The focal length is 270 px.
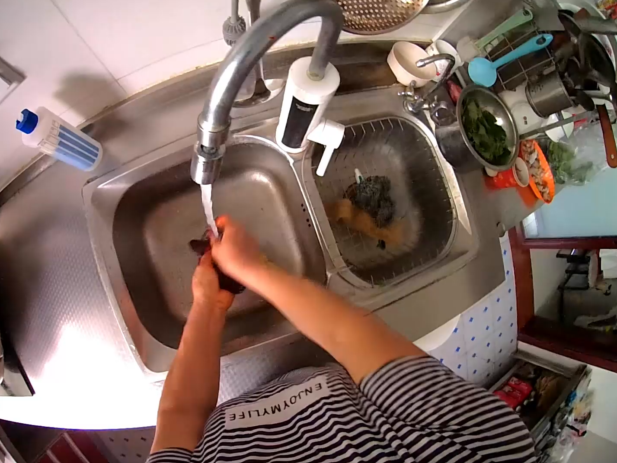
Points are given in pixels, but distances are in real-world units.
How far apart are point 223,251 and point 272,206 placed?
0.222 m

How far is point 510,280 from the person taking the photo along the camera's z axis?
1529mm

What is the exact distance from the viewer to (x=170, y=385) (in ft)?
0.937

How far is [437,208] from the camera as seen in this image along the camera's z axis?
563 millimetres

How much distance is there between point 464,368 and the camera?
1.372 metres

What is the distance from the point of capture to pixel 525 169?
48.2 centimetres

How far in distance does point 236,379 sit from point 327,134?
0.441m

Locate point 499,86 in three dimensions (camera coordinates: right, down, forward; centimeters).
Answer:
(42.9, -32.0, 40.5)

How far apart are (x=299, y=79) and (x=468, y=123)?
15.08 inches

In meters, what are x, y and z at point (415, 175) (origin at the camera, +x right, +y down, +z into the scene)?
(0.262, -0.135, 0.599)

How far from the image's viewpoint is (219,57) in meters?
0.377

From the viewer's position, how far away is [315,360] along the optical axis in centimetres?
44.6

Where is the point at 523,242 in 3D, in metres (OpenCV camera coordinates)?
(1.763, 0.074, 1.639)

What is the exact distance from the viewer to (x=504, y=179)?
21.01 inches

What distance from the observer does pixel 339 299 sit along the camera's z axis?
0.348 m

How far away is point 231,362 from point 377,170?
1.721 feet

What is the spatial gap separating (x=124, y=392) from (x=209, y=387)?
0.251 m

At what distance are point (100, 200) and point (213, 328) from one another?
316 mm
